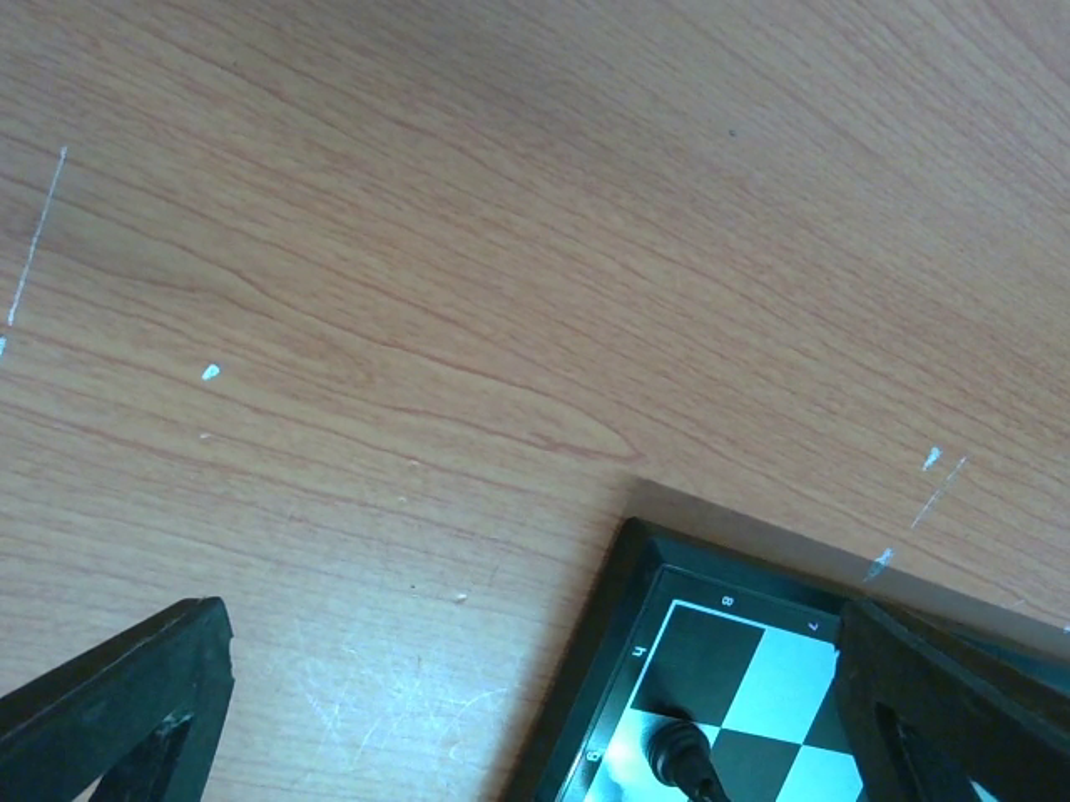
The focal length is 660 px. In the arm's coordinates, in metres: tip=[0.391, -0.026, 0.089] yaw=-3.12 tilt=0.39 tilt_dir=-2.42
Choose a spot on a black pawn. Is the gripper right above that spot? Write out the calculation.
Black pawn: at (677, 751)
Spot straight below the gripper: (444, 488)
Offset right in the picture ~ 0.056 m
Offset up in the picture ~ -0.071 m
Picture right, in the arm's axes = (cos(yaw), sin(yaw)) = (cos(-3.12), sin(-3.12)) = (-1.000, -0.022)
Picture up, in the arm's axes = (-sin(yaw), cos(yaw)) = (0.022, -1.000)
Move = offset right * picture right + offset up * picture up = 0.056 * (-1.000, -0.022) + (-0.071) * (0.022, -1.000) = (-0.058, 0.070) m
Goal = tip + move = (0.391, -0.026) + (-0.058, 0.070) = (0.333, 0.044) m
Length of the move = sqrt((-0.058)**2 + 0.070**2) = 0.091 m
Lined up (within 0.02 m)? 0.091 >= 0.02, so no
